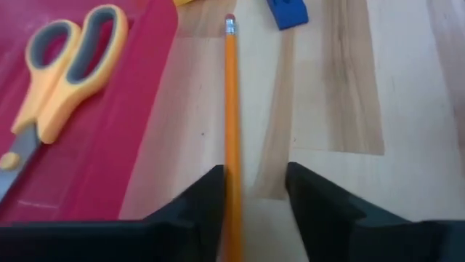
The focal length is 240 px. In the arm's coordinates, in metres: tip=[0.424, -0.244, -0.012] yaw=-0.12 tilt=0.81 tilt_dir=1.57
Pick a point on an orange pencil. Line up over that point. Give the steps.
Orange pencil: at (232, 145)
Spot straight below the gripper: (256, 174)
Gap right in the picture ≈ -0.010 m
Gap up in the picture ≈ 0.011 m
Picture right, in the arm's axes = (cos(yaw), sin(yaw)) = (cos(-0.12), sin(-0.12)) = (0.993, -0.120)
Picture up, in the arm's axes = (-sin(yaw), cos(yaw)) = (0.120, 0.993)
Move = gap right * picture right + gap up * picture up = -0.010 * (0.993, -0.120) + 0.011 * (0.120, 0.993) = (-0.009, 0.012) m
New position = tip + move = (0.424, -0.244) + (-0.009, 0.012) = (0.415, -0.232) m
Length of the move = sqrt((-0.009)^2 + 0.012^2) = 0.015 m
Already lined up (within 0.02 m)? 0.015 < 0.02, so yes
